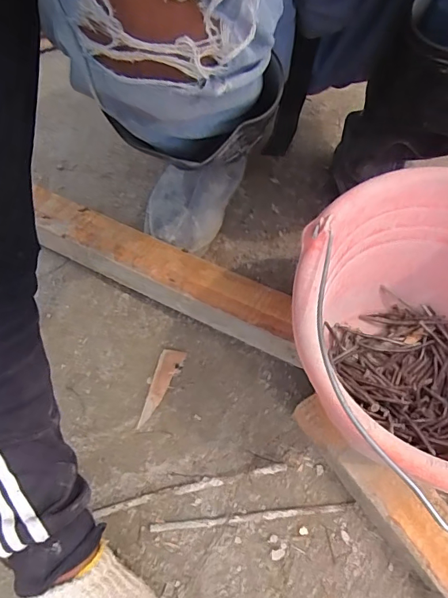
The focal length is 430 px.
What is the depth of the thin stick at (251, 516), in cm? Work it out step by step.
Endpoints: (148, 529), (352, 505)
Actual size ≈ 19.8 cm
Size in the image = √((352 − 148)² + (529 − 505)²) = 205 px
Depth = focal length × actual size / size in the image = 430 × 19.8 / 205 = 41.5 cm
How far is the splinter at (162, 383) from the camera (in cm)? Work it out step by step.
Endpoints: (169, 349), (138, 430)
Actual size ≈ 9.5 cm
Size in the image = √((169 − 138)² + (430 − 349)²) = 87 px
Depth = focal length × actual size / size in the image = 430 × 9.5 / 87 = 47.0 cm
